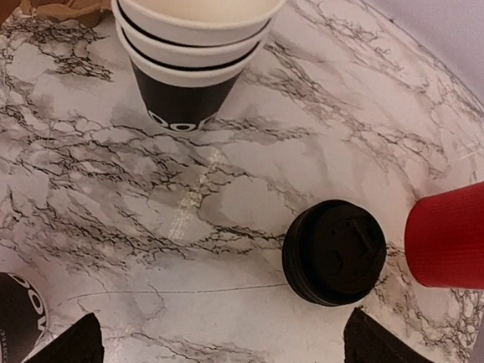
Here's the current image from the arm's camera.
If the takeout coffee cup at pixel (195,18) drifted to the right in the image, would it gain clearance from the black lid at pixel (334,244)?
no
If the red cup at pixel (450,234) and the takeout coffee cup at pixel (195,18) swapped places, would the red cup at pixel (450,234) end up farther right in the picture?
no
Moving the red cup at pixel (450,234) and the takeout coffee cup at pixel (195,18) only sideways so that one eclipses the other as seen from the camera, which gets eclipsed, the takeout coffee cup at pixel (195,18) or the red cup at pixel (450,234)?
the red cup
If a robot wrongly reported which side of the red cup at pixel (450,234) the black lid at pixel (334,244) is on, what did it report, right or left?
right
